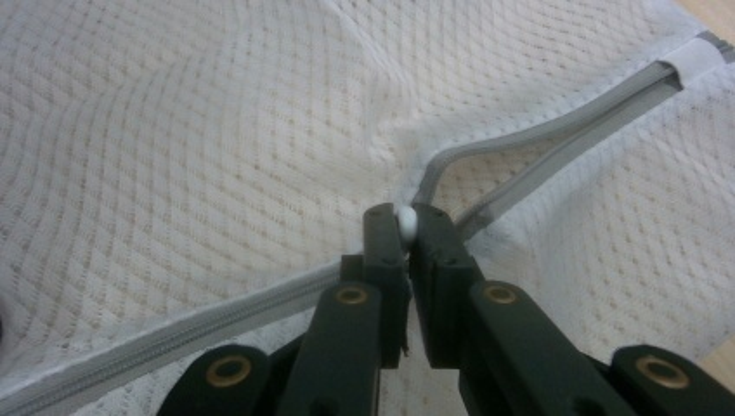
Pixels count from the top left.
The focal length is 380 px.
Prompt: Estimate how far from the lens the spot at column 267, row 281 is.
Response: 11 centimeters.

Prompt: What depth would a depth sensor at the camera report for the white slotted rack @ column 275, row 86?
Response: This photo doesn't show any white slotted rack.

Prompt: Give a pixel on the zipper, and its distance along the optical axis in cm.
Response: column 536, row 137, 15 centimeters

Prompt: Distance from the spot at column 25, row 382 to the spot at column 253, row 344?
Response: 6 centimeters.

